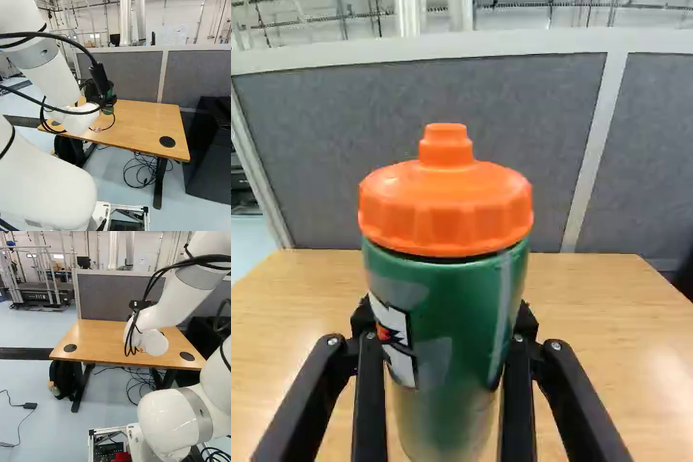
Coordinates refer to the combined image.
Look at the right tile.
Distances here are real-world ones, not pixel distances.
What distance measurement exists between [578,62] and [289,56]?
0.598 m

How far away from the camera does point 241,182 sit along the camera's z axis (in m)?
2.297

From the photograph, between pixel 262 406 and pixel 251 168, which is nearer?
pixel 262 406

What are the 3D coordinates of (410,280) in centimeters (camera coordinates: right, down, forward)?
(-1.7, 1.6, 7.3)

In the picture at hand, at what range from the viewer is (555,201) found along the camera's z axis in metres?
0.630

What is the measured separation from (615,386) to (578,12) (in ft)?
23.633

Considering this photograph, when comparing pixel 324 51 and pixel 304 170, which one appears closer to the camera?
pixel 324 51

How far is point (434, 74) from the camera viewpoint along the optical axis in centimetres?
48.9

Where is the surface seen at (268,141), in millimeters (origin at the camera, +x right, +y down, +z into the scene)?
(-483, -225, 536)

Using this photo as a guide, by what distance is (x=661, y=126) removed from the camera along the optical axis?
55.0 centimetres

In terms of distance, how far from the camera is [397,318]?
8.0 centimetres

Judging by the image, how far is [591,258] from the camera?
0.655 metres

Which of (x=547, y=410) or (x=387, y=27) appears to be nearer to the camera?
(x=547, y=410)

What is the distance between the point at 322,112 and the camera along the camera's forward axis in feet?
1.684

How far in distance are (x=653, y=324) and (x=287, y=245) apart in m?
0.931

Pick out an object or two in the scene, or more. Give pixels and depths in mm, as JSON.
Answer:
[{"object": "bottle", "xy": [445, 289], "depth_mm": 74}]

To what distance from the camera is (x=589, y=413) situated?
9.0cm

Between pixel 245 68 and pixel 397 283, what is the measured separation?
2.313ft
